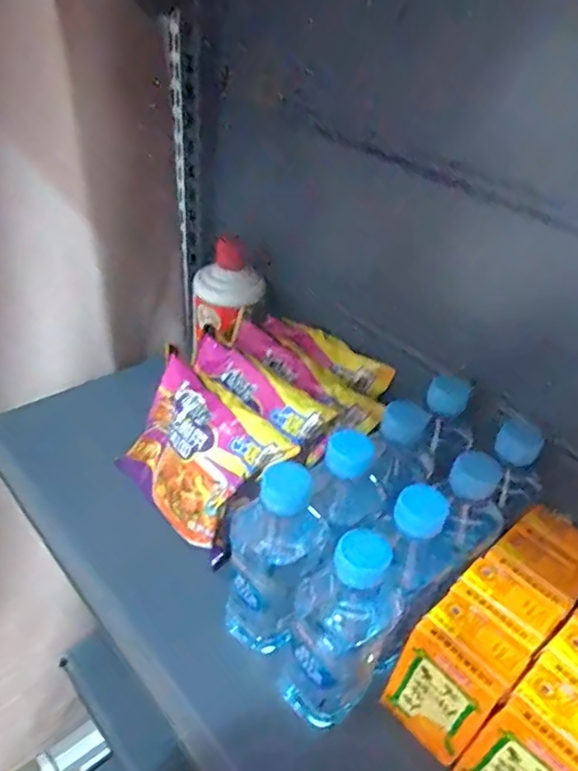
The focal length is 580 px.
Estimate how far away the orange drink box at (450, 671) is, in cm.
40.7
